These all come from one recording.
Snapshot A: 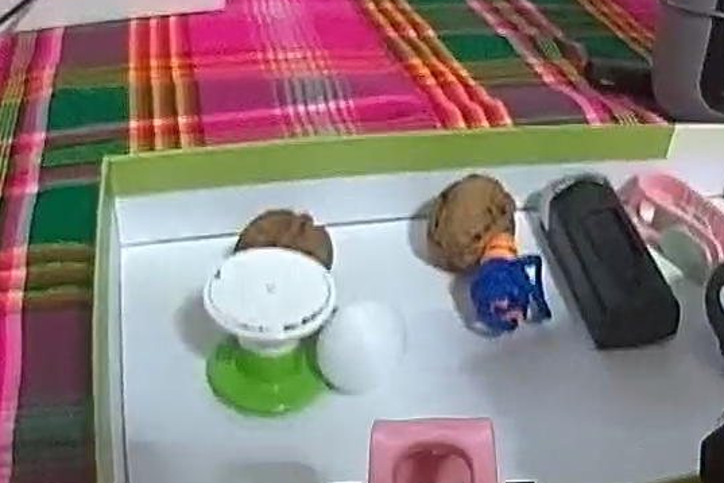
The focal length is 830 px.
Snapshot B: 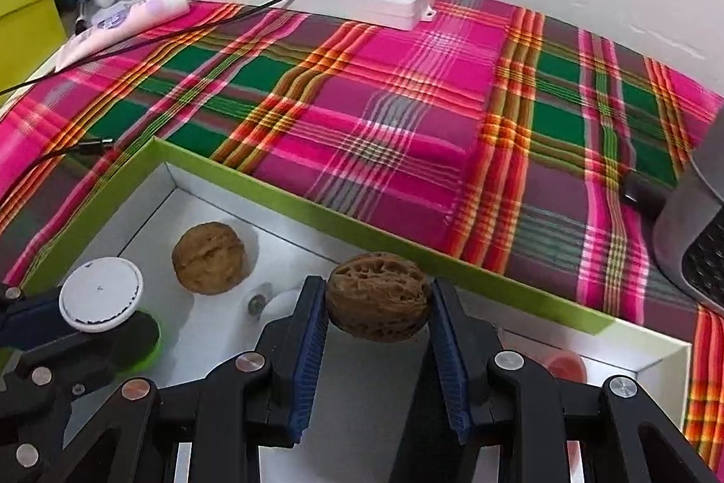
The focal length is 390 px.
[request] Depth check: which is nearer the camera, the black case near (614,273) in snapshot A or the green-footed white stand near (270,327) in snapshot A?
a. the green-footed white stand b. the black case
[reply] a
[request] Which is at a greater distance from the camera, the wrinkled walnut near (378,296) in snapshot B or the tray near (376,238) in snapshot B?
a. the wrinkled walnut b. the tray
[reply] b
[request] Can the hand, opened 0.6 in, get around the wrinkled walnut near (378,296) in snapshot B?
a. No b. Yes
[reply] a
